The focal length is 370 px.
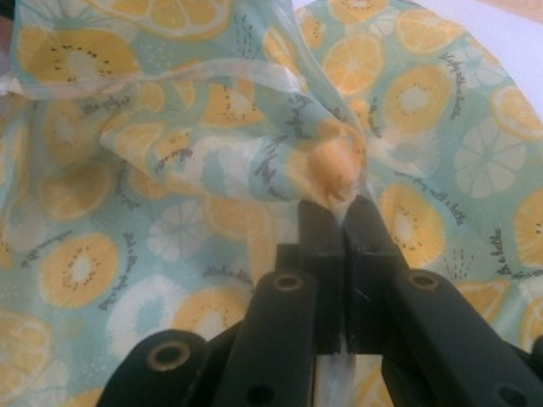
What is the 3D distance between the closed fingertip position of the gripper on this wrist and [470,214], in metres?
0.103

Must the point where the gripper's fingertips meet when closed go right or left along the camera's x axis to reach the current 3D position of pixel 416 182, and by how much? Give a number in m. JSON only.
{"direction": "right", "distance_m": 0.063}

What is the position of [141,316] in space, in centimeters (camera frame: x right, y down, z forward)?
(-6.4, 5.6, 18.6)

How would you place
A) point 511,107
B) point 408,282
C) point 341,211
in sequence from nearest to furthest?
point 408,282 < point 341,211 < point 511,107

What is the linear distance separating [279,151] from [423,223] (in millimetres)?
93

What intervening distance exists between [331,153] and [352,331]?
6.2 centimetres

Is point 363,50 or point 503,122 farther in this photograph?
point 363,50

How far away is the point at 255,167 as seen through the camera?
0.144 metres

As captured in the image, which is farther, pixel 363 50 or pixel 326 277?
pixel 363 50

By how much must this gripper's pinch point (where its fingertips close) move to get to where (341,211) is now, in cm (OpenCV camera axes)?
(0.3, -0.6, -0.8)

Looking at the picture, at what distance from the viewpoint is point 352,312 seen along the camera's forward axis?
0.079m

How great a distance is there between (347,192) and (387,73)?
0.158 m

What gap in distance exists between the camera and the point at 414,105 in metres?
0.218

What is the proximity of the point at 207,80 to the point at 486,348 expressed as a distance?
0.162 m

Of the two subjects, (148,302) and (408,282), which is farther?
(148,302)

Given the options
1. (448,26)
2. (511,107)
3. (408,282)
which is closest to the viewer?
(408,282)

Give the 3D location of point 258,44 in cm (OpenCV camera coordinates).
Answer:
(-0.5, -7.1, 16.5)

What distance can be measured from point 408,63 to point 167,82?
0.489ft

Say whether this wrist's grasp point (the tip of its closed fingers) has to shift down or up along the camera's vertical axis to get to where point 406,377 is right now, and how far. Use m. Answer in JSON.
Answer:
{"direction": "down", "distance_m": 0.023}

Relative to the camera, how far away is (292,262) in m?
0.087

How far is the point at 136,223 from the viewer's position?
0.679 ft

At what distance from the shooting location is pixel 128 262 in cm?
19.8

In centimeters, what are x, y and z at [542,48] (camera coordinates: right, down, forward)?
(20.3, -11.7, 26.0)

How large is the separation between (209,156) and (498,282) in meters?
0.139

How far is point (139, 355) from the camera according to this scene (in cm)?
6.0

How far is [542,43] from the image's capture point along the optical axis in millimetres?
263

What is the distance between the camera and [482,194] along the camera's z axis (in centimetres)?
17.3
